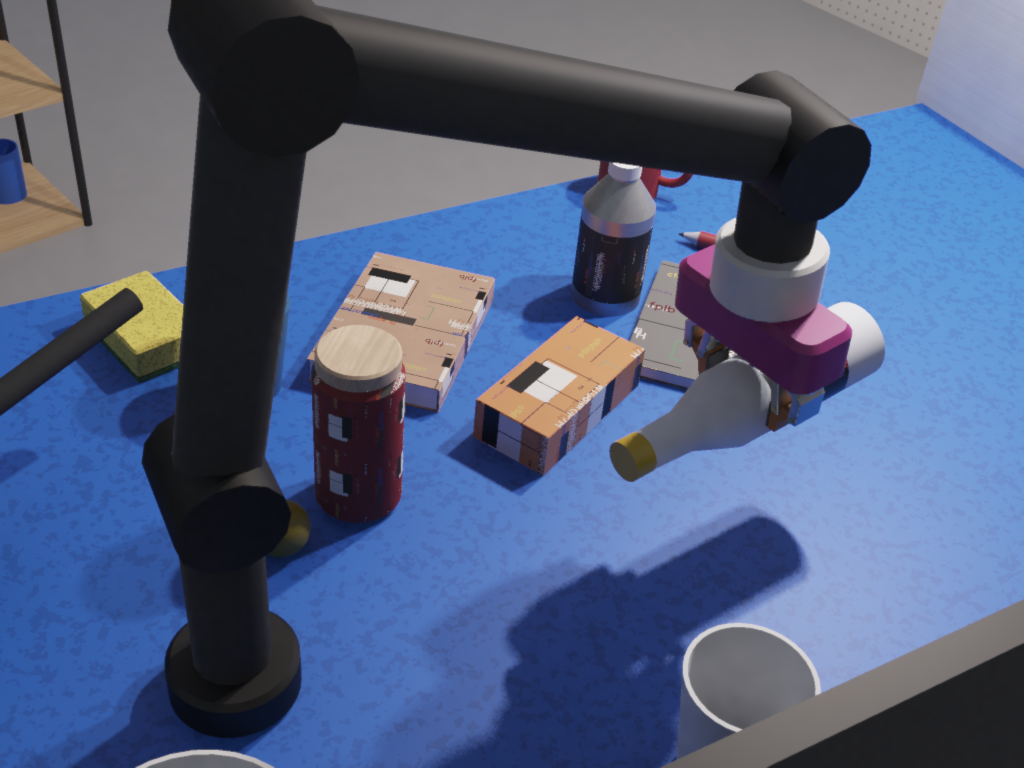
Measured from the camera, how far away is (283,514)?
707mm

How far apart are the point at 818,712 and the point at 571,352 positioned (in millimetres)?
555

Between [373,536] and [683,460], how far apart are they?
0.891ft

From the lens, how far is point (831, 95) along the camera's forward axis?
3.01 meters

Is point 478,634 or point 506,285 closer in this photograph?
point 478,634

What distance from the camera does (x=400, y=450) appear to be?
94.0 centimetres

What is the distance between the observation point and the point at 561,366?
1.06 m

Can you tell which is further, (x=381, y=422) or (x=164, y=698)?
(x=381, y=422)

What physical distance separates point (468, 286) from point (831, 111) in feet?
1.62

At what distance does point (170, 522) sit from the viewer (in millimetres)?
687

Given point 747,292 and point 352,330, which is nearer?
point 747,292

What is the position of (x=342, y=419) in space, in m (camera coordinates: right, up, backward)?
(-0.121, -0.025, -0.889)

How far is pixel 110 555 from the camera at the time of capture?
3.015 feet

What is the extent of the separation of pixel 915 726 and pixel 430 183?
207.3 cm

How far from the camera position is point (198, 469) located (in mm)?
681

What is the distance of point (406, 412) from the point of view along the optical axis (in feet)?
3.50

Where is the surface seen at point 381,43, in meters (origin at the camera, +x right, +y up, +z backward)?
(-0.060, 0.157, -0.576)

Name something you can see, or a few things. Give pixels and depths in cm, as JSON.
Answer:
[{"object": "sponge", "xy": [147, 331], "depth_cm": 106.7}, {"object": "bottle", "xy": [613, 243], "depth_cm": 114.0}]
